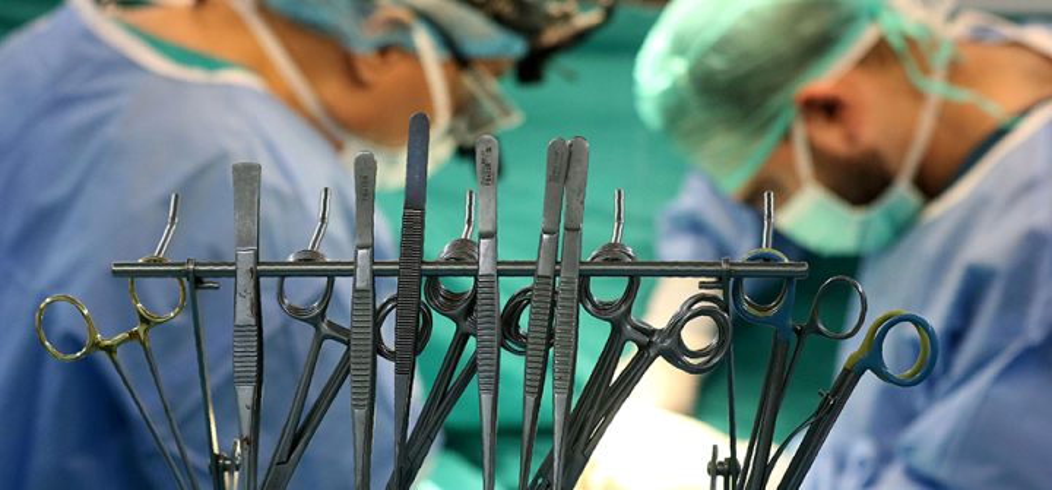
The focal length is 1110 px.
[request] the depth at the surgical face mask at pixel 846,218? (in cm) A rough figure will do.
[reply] Roughly 89 cm
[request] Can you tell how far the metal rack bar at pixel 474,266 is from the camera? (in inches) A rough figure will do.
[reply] Roughly 17 in
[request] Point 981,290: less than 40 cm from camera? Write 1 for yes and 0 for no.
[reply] 0
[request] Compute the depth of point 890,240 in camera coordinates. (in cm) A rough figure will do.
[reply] Roughly 91 cm
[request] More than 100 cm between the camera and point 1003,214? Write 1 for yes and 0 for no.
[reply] 0
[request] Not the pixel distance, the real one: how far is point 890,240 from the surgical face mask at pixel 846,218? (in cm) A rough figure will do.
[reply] Roughly 5 cm
